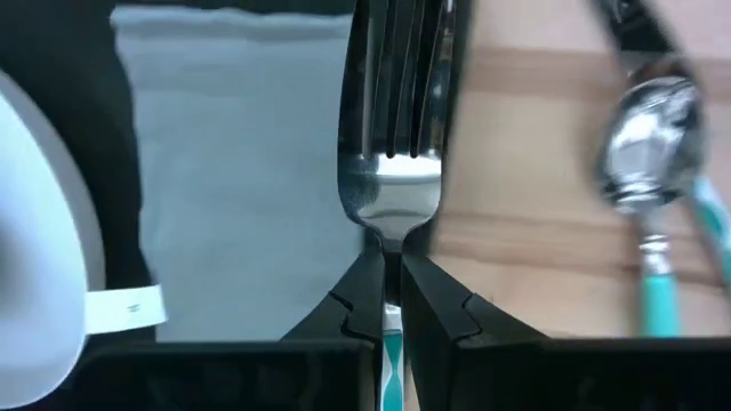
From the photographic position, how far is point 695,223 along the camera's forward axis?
163 millimetres

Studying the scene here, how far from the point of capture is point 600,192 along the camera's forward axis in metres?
0.168

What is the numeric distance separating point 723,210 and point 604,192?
47 millimetres

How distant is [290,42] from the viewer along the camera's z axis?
175 millimetres

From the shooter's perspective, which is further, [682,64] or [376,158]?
[682,64]

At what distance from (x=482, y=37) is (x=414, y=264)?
11.5 cm

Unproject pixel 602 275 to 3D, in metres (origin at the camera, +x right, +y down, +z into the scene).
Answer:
(0.115, 0.033, 0.176)

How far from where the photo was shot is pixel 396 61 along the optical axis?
0.100 meters

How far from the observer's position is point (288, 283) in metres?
0.211

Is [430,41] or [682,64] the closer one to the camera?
[430,41]

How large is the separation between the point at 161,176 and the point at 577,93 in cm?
22.0

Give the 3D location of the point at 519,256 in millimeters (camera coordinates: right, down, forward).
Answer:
(77, 25, 182)

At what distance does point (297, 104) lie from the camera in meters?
0.183

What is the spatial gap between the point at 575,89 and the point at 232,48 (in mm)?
160

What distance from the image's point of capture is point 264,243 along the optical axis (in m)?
0.211

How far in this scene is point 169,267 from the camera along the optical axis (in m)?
0.220

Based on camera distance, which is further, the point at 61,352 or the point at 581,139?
the point at 61,352
